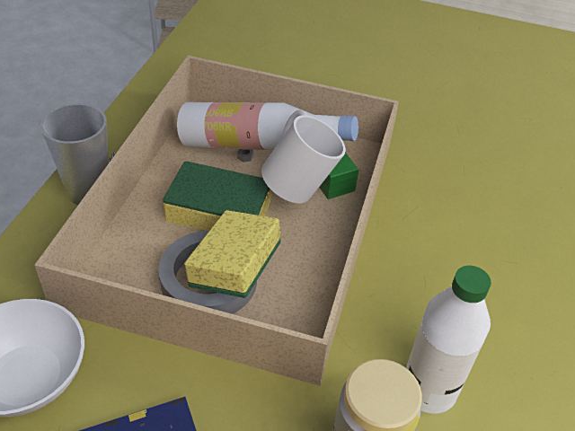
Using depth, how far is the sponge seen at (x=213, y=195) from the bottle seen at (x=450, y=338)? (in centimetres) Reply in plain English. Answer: The sponge seen at (x=213, y=195) and the bottle seen at (x=450, y=338) are 35cm apart.
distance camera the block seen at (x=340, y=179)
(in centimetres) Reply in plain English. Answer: The block seen at (x=340, y=179) sits 85cm from the camera.
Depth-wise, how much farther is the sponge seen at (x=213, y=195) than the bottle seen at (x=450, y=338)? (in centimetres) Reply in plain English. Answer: Relative to the camera, the sponge seen at (x=213, y=195) is deeper than the bottle seen at (x=450, y=338) by 23cm.
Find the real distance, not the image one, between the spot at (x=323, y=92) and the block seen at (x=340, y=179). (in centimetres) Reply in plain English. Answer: The real-world distance between the spot at (x=323, y=92) and the block seen at (x=340, y=179) is approximately 14cm.
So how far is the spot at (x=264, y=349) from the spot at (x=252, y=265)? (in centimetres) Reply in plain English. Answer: Between the spot at (x=264, y=349) and the spot at (x=252, y=265), the distance is 9cm.
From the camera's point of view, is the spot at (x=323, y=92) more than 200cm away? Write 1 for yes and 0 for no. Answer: 0
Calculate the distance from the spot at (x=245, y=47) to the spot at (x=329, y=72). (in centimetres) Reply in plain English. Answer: The straight-line distance between the spot at (x=245, y=47) and the spot at (x=329, y=72) is 15cm.
